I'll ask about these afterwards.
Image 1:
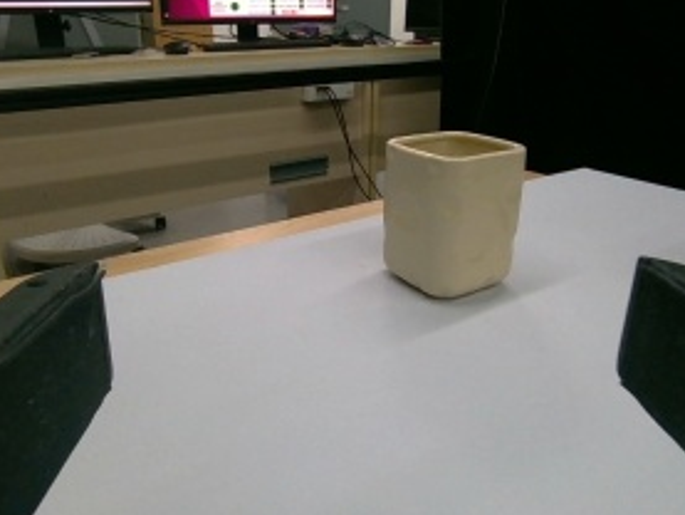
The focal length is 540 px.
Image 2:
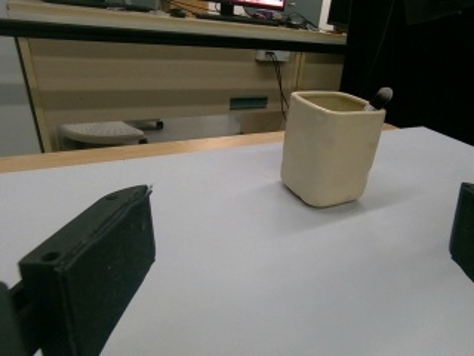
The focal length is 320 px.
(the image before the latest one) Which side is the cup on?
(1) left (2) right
2
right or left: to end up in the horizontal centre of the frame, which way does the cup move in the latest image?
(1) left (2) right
1
